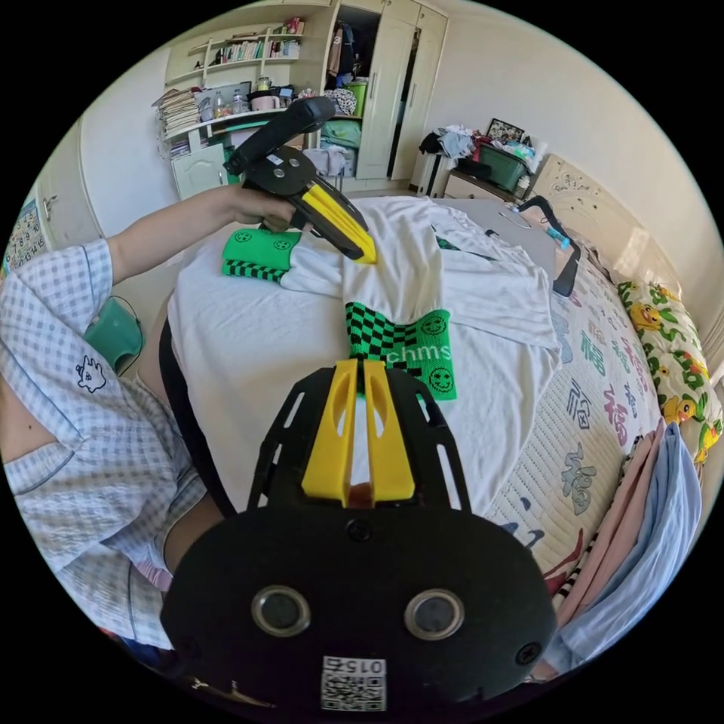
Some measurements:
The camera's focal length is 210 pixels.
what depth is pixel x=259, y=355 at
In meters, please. 0.177 m
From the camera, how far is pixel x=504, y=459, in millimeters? 160 mm
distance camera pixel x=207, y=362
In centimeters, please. 17.3 cm
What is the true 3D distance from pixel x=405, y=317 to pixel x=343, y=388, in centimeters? 13.9 cm
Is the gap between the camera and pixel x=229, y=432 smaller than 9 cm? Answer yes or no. No
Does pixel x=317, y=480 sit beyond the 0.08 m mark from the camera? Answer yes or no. No
